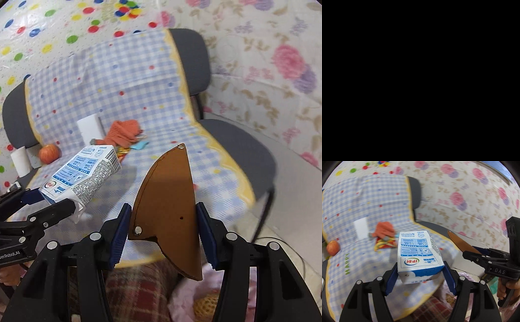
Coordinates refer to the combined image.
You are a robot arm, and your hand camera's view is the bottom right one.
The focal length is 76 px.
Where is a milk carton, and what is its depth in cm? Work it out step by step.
Location: (420, 255)
Opposite edges: (397, 258), (441, 255)
Span in pixels = √((441 − 397)² + (258 − 255)²) = 44 px
Physical span ≈ 6.8 cm
Depth = focal length × physical span ÷ span in pixels = 76 × 6.8 ÷ 44 = 11.7 cm
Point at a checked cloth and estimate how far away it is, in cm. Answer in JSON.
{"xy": [363, 202], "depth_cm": 24.9}
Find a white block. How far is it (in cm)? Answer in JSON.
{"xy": [361, 228], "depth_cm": 27.1}
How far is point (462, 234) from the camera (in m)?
0.577
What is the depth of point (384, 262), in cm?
19.8
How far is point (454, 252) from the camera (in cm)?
30.4
